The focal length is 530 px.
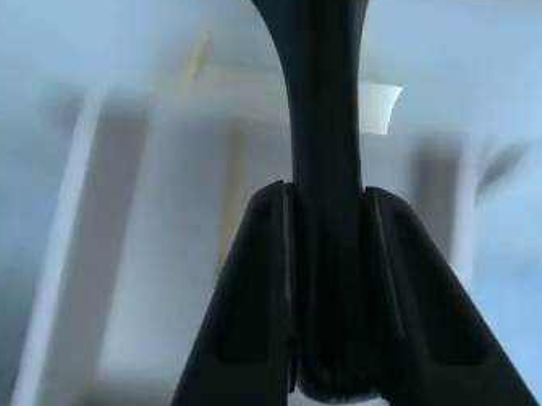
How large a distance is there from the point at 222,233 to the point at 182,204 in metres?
0.05

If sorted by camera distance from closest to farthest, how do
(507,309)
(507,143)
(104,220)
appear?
(507,143)
(104,220)
(507,309)

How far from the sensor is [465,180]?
0.43m

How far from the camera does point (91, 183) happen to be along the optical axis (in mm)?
504

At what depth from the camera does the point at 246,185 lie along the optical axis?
557 mm

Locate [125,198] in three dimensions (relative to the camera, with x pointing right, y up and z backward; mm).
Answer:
(-152, 5, -563)

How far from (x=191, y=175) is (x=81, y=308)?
0.562ft

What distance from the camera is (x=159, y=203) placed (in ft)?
1.84

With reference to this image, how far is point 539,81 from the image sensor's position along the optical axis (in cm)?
27.6

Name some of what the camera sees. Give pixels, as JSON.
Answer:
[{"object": "spoon", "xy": [316, 89]}]

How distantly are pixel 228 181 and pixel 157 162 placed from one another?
0.08 metres

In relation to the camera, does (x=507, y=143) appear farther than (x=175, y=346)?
No

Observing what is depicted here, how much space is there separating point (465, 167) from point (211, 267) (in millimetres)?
266

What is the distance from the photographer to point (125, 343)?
0.53 m

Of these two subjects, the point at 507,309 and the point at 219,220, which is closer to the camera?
the point at 219,220

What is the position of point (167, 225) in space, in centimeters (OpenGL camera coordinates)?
(-10.7, -2.4, -55.6)

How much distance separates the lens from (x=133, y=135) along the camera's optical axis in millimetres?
562

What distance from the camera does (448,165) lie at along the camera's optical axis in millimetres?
429
